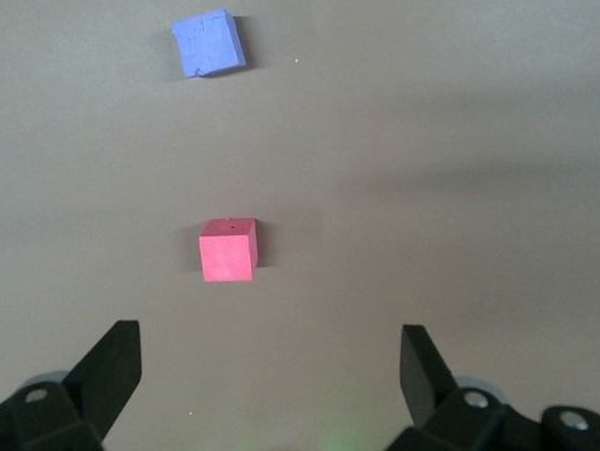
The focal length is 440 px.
Prompt: How far should the jaws open to grab the purple-blue cube at <208, 39>? I need it in centimeters. No need to be exact. Say it as you would aloud.
Response: six centimetres

Prompt: Along the viewing direction, how far away is the purple-blue cube at <208, 39>? I need it in centimeters. No need to be exact. Say it as you would aloud.
Response: forty-seven centimetres

